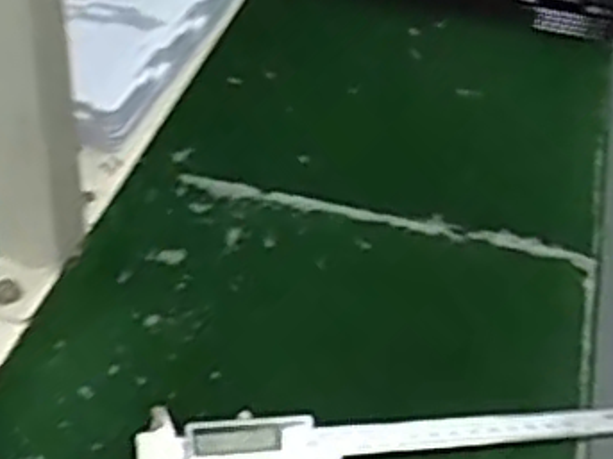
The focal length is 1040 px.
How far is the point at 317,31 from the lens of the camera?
0.800 m

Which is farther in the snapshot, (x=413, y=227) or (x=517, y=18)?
(x=517, y=18)

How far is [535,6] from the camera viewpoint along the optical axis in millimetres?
842

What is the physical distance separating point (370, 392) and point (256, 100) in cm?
28.2

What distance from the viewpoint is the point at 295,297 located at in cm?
58.2

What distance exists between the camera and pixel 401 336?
1.858 feet

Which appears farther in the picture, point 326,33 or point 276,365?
point 326,33

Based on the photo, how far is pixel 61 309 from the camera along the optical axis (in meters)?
0.562

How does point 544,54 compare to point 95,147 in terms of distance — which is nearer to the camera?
point 95,147

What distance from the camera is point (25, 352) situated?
1.766ft

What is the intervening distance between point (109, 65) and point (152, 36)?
4.1 centimetres

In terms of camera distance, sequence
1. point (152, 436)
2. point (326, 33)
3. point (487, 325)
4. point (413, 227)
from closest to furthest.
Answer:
point (152, 436), point (487, 325), point (413, 227), point (326, 33)

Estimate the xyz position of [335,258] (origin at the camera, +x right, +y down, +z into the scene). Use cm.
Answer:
(1.7, 1.7, 61.3)

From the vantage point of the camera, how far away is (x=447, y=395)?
0.545 metres

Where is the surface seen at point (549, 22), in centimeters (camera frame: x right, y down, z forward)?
(19.3, -16.5, 84.0)

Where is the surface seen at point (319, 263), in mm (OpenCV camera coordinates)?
(7, 20, 611)

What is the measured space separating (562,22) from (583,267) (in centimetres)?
28.9

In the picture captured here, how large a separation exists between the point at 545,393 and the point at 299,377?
0.129 m

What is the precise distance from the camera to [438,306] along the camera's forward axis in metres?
0.583

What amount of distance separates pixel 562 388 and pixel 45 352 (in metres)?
0.270

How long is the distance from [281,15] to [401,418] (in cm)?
39.0

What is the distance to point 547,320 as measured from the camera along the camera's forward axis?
0.586 metres

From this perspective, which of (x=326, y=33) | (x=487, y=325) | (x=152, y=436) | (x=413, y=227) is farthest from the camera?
(x=326, y=33)
